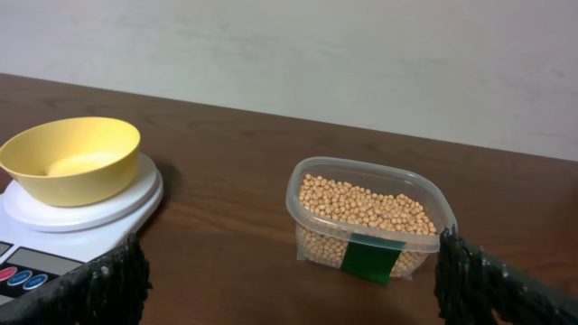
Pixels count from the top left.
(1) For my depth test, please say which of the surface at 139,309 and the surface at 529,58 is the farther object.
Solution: The surface at 529,58
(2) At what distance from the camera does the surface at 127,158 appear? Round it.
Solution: About 28 centimeters
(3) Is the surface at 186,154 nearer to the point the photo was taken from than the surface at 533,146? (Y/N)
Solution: Y
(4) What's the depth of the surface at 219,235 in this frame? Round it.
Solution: About 32 centimeters
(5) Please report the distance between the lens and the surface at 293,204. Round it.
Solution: About 27 centimeters
